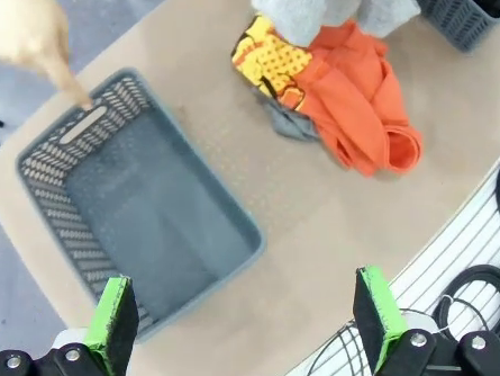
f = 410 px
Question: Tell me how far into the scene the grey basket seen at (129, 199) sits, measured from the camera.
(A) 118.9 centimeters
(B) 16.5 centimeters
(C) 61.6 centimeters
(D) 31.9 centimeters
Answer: (C)

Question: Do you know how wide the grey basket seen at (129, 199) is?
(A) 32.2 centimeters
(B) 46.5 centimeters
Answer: (A)

